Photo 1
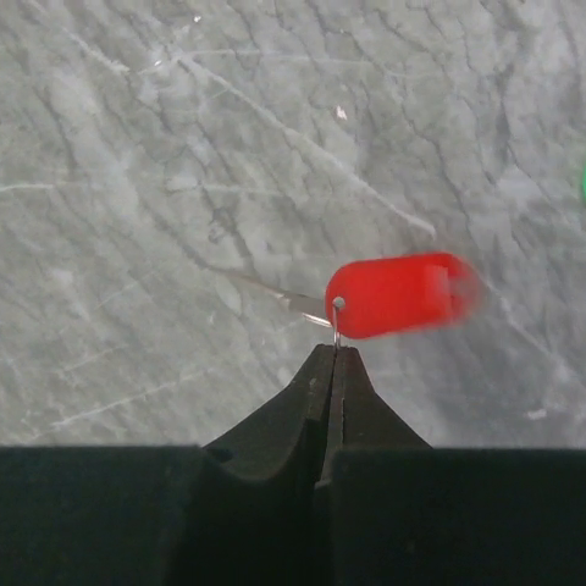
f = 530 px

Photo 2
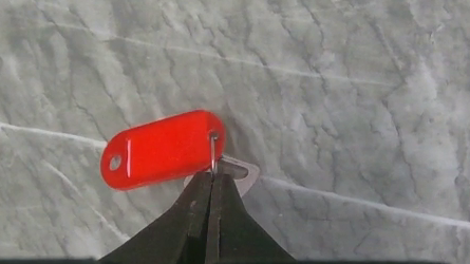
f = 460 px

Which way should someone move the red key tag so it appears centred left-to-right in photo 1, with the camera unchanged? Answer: left
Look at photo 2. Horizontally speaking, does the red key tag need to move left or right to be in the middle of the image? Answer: right
